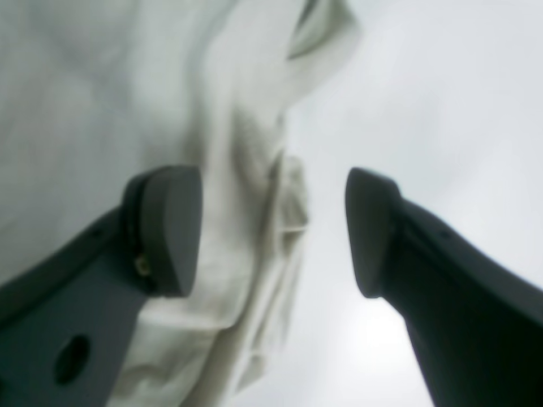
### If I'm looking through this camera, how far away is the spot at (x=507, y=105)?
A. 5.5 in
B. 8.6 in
B.

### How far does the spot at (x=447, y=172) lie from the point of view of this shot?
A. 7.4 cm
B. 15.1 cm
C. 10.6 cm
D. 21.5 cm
D.

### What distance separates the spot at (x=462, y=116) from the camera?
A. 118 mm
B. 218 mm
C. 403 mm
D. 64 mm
B.

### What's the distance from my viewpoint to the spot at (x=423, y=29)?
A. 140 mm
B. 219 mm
B.

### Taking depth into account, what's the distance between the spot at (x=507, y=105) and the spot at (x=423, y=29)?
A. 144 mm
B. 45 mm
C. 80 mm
C.

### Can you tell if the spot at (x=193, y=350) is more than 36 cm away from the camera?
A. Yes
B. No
B.

